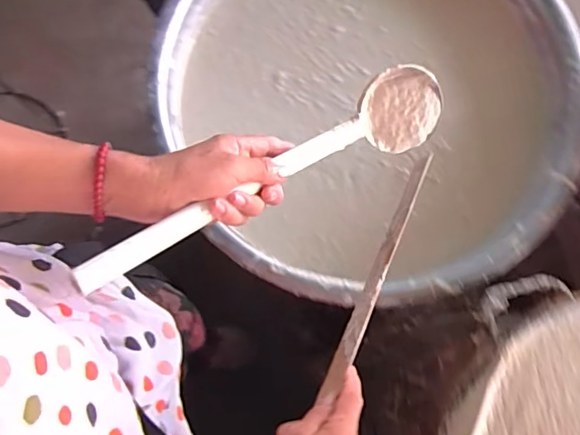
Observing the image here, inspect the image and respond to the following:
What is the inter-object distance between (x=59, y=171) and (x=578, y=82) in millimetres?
664

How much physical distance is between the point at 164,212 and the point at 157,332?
14.2 centimetres

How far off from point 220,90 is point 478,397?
1.712 ft

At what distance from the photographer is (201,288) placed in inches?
51.00

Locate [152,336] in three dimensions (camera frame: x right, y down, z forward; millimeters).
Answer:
(-128, 111, 495)

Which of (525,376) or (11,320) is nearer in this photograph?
(11,320)

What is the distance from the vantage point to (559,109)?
28.39 inches

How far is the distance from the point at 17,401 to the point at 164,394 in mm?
182

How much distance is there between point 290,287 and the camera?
2.132 feet

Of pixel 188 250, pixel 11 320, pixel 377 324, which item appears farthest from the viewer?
pixel 188 250

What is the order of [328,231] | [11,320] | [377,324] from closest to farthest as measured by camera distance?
[11,320]
[328,231]
[377,324]

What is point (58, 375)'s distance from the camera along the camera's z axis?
13.08 inches

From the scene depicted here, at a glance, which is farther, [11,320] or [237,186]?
[237,186]

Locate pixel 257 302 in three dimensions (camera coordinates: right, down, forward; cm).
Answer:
(-7.9, 20.7, 129.2)

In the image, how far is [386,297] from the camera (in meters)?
0.65

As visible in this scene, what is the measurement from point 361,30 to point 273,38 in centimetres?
13.1

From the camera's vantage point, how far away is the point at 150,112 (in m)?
0.69

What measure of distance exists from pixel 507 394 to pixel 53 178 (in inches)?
16.66

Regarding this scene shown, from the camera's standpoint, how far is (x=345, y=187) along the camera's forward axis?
734 mm

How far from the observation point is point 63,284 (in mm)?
443

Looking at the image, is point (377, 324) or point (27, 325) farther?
point (377, 324)

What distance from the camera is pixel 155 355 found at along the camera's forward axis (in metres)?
0.49

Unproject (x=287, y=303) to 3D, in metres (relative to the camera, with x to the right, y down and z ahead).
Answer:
(-0.006, 0.208, 1.291)
